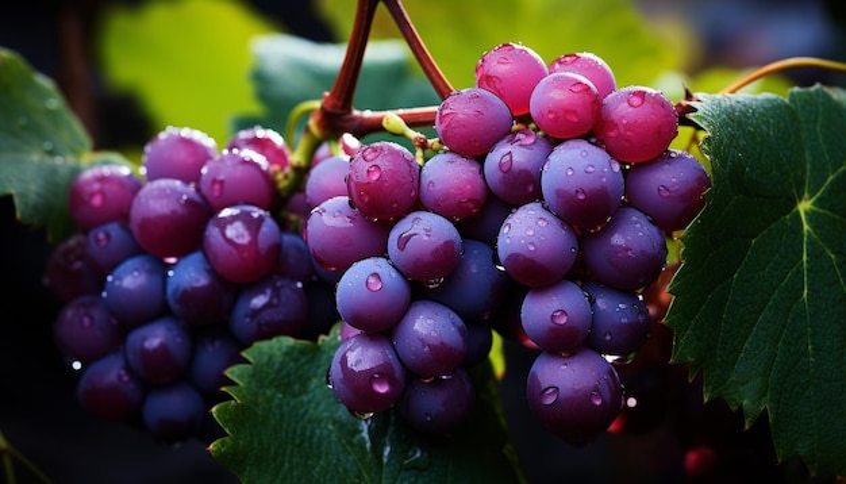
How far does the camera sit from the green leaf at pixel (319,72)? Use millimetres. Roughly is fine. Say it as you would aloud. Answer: four hundred twenty millimetres
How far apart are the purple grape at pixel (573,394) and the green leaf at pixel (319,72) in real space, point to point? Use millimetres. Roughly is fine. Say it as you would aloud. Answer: one hundred eighty-six millimetres
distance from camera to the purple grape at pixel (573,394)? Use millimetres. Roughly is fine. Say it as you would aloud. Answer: two hundred sixty-three millimetres
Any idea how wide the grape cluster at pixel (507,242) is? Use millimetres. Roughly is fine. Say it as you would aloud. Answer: eighty-six millimetres
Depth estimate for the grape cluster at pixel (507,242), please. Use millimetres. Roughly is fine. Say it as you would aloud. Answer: two hundred sixty-three millimetres
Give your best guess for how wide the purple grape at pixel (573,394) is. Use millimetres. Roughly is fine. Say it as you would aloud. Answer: nineteen millimetres
